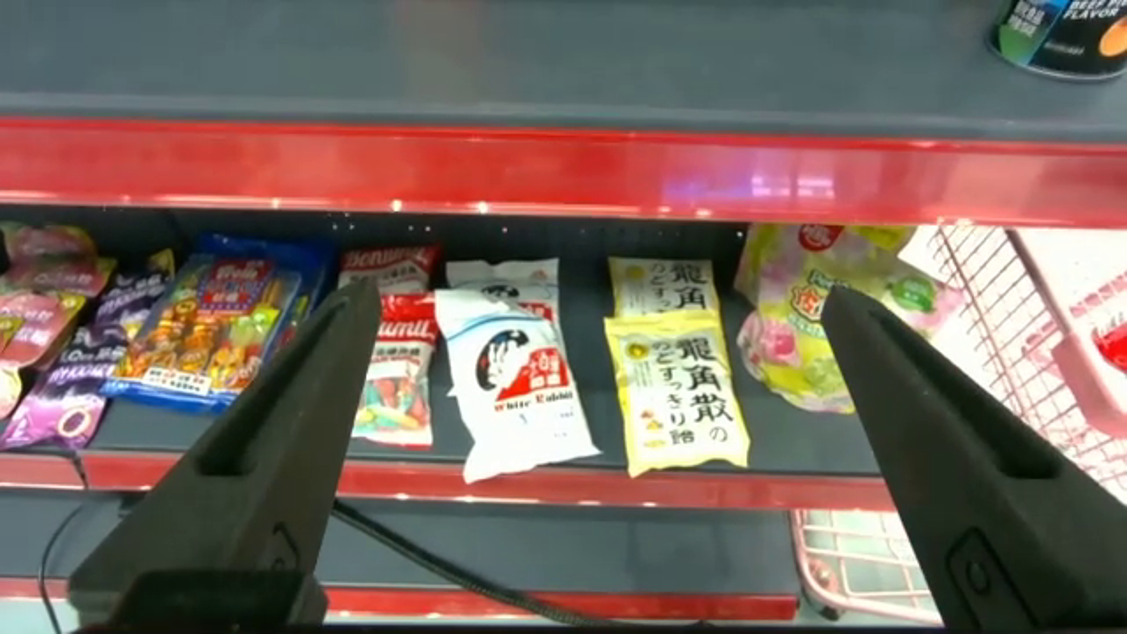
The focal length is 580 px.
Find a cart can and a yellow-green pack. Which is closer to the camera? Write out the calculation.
Cart can: pixel (1059, 36), depth: about 24.4 cm
Yellow-green pack: pixel (687, 430), depth: about 50.1 cm
Compare the depths: 24.4 < 50.1
Answer: cart can
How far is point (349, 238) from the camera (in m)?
0.62
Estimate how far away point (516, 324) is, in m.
0.51
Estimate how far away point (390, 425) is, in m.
0.51
